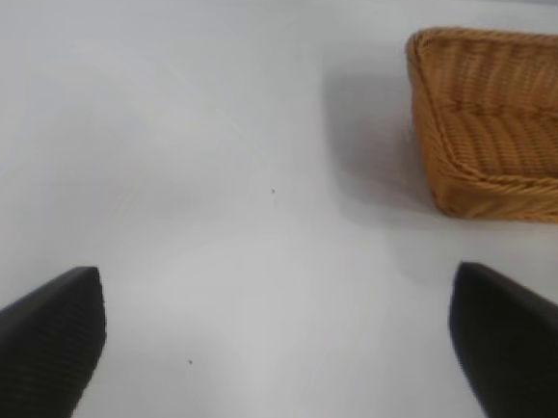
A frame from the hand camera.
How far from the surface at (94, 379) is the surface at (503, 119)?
45.2 cm
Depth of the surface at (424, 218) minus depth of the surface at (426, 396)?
9.5 cm
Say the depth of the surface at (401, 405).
35.5 cm
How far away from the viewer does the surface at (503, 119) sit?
51.9 cm
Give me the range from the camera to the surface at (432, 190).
45.5 cm
